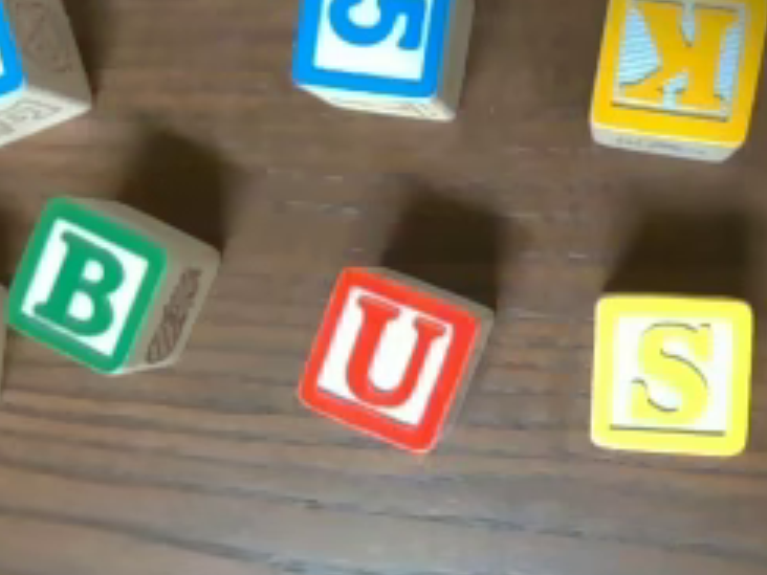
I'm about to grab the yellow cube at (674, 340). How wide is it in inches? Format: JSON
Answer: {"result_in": 1.2}
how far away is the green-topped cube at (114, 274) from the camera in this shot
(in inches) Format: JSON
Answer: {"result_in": 8.4}
